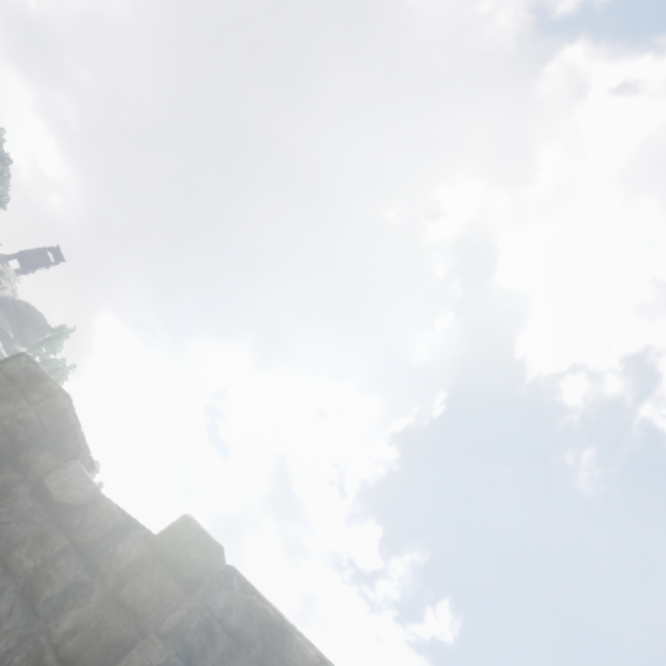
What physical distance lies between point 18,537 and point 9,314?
83.8 meters

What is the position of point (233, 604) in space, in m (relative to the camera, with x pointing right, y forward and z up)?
(-0.76, 3.66, -2.15)

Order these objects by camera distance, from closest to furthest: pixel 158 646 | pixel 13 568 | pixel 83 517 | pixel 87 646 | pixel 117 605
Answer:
pixel 158 646
pixel 87 646
pixel 117 605
pixel 13 568
pixel 83 517

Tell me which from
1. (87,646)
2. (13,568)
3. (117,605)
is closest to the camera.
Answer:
(87,646)

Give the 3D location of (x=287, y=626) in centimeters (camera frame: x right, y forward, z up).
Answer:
(-33, 352, -226)

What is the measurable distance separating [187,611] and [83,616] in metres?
1.03

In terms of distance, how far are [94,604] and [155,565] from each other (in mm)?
518

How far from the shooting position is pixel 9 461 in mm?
5319

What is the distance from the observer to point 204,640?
3.44 metres

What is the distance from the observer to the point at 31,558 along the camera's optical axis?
173 inches

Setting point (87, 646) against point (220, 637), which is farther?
point (87, 646)

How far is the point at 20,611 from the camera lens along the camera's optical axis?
3.99 metres

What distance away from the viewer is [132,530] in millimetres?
4625

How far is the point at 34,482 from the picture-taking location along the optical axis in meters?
5.08

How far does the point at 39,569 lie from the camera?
14.1 feet

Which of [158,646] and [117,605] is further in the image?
[117,605]

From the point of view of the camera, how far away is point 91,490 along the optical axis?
4935mm

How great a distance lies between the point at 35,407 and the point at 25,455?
528 millimetres

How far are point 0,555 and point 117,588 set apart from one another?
117 centimetres

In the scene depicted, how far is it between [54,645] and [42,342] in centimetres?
9203

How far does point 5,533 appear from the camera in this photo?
15.1 ft

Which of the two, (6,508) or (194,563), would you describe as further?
(6,508)

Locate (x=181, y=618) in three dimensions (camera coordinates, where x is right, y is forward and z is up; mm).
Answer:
(-1128, 3566, -2186)
